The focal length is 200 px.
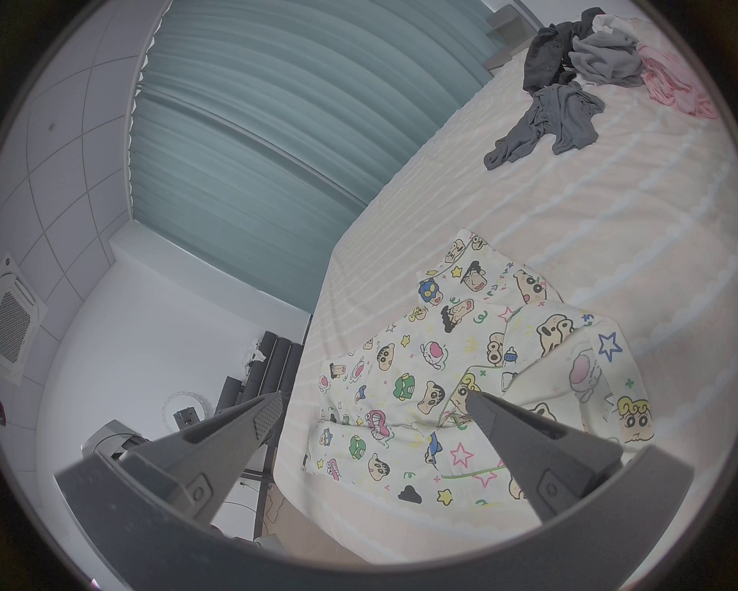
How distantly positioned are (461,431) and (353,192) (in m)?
1.565

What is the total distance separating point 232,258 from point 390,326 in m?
2.235

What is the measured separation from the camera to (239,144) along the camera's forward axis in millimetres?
1097

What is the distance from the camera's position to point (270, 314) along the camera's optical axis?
2287 mm

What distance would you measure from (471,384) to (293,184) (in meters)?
1.671

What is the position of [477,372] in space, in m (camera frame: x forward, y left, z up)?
(0.217, -0.134, -0.095)

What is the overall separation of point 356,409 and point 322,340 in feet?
1.339

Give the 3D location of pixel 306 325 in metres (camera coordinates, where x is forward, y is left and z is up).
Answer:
(2.517, 0.815, -0.399)

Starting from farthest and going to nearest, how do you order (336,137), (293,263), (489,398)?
(293,263)
(336,137)
(489,398)

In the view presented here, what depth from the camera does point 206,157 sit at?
1.122 meters

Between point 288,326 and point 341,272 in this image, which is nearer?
point 341,272

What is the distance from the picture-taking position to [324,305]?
965 millimetres

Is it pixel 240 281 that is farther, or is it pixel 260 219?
pixel 240 281

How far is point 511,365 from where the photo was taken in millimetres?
184

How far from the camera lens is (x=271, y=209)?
153.3cm

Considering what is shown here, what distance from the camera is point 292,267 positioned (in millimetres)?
2051

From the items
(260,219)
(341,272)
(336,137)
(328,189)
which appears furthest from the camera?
(260,219)

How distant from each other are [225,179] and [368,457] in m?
2.003

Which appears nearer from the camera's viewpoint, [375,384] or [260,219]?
[375,384]

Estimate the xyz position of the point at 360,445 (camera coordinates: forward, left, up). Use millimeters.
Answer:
(294, 15, -259)

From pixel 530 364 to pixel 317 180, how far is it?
5.282ft

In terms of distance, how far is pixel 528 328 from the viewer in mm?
178

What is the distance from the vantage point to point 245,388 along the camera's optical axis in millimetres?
1764
